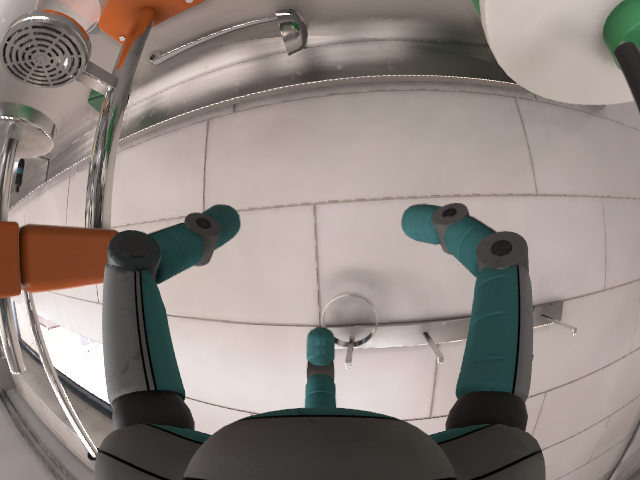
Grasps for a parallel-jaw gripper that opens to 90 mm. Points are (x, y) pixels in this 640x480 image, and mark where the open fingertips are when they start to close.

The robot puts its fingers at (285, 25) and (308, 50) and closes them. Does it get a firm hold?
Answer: No

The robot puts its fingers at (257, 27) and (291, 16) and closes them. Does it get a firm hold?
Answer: No

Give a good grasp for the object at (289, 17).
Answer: [[278, 34], [312, 26]]

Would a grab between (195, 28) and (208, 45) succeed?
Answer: Yes

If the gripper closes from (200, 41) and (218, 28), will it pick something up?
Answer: No

